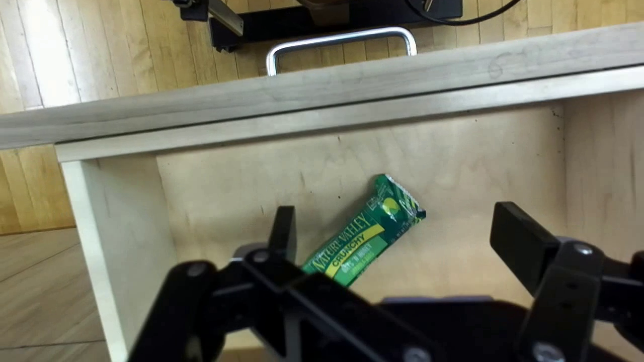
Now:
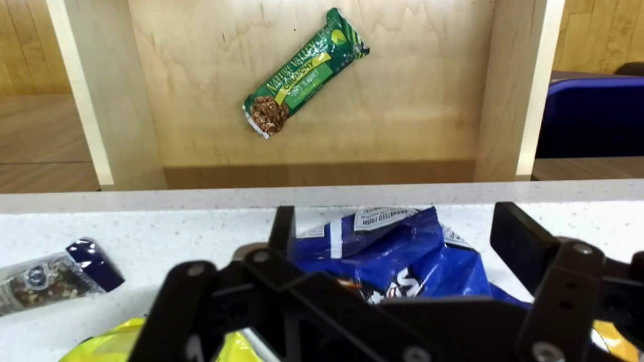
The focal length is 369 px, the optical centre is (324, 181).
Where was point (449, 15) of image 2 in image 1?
[512, 168]
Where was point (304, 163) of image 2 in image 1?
hidden
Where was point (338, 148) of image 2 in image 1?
hidden
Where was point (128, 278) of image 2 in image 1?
out of view
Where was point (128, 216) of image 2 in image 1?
out of view
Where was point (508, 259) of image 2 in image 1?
on the gripper
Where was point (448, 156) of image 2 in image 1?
hidden
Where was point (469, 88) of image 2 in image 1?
hidden
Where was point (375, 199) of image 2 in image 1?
out of view
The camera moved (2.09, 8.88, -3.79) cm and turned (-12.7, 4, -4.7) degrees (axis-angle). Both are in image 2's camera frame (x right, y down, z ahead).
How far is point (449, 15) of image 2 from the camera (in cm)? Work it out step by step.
Match in image 1: (512, 168)
Lens distortion: small
Without the rotation = (512, 168) rotated by (12.7, -4, 4.7) degrees = (489, 101)
Shift in y = 101 - 15 = 86 px
Pixels from centre = 101 - 181 = -80 px
Depth = (focal length * move down - pixels from centre * move ahead) / shift = (369 * 8.88 - (-80) * (-3.79)) / 86 = (3276.72 - 303.2) / 86 = 2973.52 / 86 = 34.6 cm
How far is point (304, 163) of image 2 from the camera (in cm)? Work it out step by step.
Match in image 1: hidden, so can't triangulate
Depth by eye ≈ 40.3 cm
